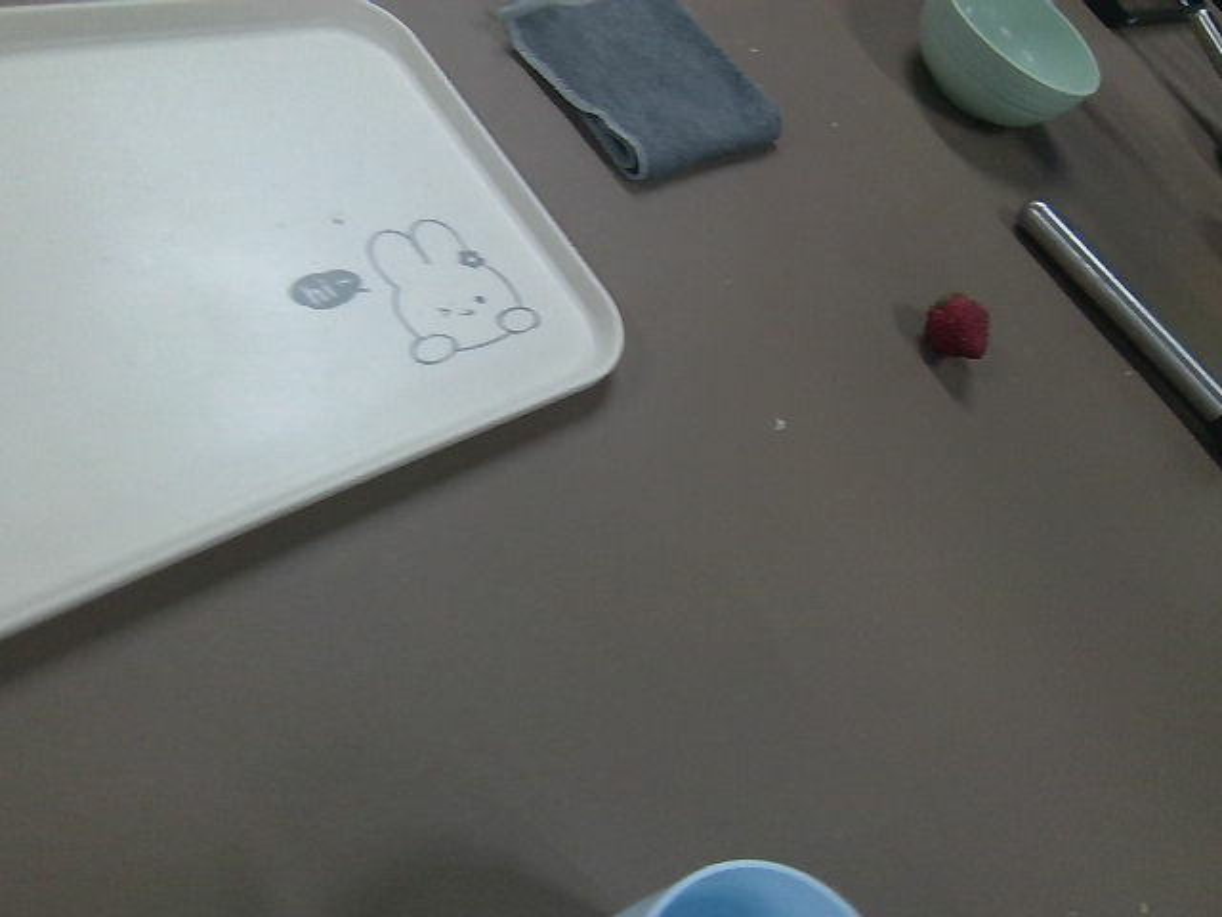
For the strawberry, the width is 30 millimetres.
